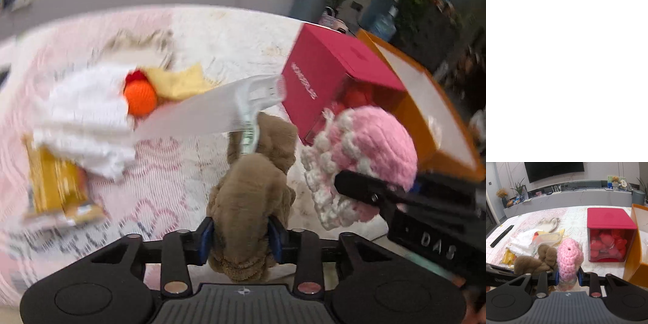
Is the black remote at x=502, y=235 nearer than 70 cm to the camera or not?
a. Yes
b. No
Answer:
a. Yes
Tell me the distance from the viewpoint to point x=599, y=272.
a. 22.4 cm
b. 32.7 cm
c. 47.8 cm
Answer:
a. 22.4 cm
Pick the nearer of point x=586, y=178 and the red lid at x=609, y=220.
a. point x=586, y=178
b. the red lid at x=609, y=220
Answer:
b. the red lid at x=609, y=220
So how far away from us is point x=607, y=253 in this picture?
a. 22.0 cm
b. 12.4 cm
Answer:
a. 22.0 cm
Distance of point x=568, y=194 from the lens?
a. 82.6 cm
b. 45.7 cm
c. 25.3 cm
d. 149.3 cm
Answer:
d. 149.3 cm
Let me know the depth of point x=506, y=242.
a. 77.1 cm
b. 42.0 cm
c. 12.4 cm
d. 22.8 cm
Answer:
b. 42.0 cm
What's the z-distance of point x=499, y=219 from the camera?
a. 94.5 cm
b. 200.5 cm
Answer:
b. 200.5 cm
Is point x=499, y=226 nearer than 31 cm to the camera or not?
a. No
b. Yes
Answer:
a. No
